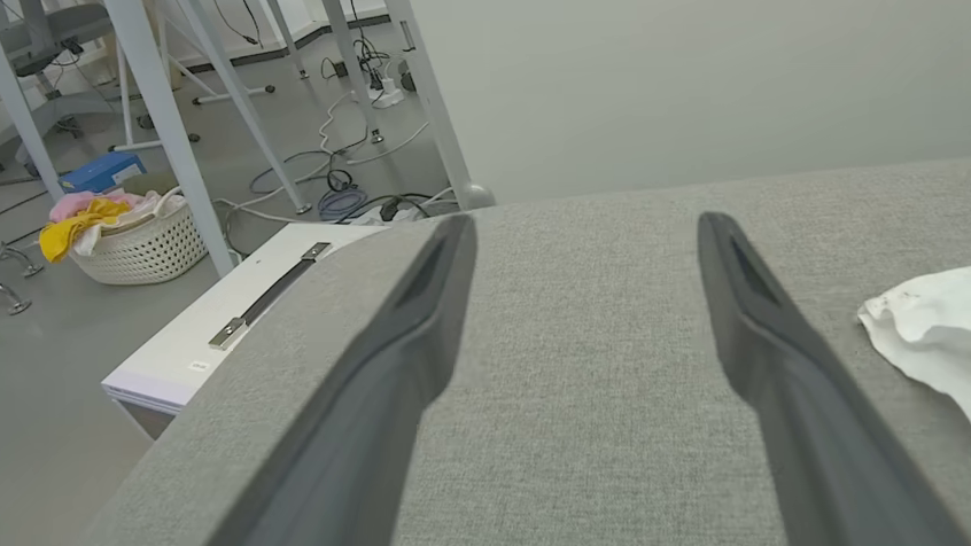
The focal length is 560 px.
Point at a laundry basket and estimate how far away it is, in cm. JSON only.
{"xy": [142, 255], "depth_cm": 110.2}
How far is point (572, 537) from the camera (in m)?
0.195
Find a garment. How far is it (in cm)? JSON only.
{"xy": [55, 240], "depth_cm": 105.3}
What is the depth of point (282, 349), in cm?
33.8
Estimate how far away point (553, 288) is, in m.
0.314
